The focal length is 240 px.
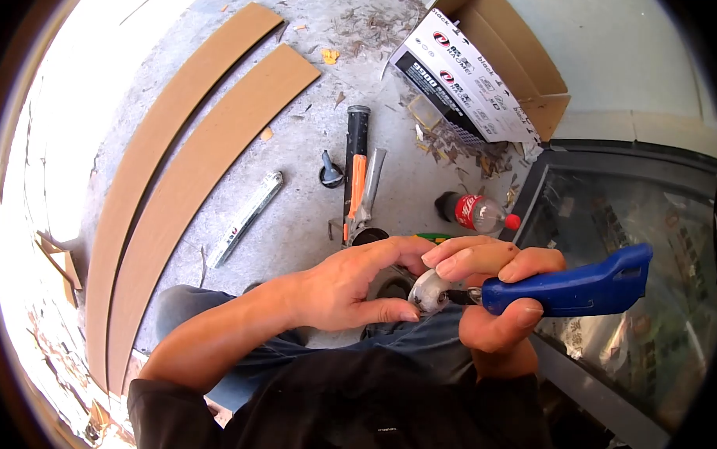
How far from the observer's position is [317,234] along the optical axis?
64.1 cm

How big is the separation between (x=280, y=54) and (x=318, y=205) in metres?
0.431

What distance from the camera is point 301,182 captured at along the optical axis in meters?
0.612

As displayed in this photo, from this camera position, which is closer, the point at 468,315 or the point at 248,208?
the point at 468,315

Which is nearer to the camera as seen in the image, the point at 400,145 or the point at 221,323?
the point at 221,323

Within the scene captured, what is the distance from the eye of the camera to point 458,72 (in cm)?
43.0

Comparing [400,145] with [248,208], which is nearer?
[248,208]

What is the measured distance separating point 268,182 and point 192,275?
0.366 metres

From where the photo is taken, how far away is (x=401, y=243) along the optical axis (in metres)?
0.217

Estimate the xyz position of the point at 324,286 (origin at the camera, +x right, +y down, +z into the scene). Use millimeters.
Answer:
(-31, 56, 215)

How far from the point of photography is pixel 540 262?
115 mm

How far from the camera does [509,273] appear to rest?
127 mm

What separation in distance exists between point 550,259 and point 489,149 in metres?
0.723

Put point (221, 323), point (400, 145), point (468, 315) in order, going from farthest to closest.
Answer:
point (400, 145) → point (221, 323) → point (468, 315)

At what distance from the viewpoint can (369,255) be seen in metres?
0.215

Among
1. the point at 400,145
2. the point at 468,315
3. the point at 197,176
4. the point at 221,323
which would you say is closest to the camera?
the point at 468,315

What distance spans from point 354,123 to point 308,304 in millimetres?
479

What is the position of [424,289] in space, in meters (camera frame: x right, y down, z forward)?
(0.057, 0.056, 0.200)

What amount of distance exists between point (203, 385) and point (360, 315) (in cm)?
22.4

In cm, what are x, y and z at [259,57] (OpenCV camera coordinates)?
(-27.7, -46.1, 51.0)

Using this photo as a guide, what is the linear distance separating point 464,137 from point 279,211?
594 millimetres

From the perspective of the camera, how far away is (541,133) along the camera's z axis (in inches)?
16.43

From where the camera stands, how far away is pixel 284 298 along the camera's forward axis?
0.721 feet
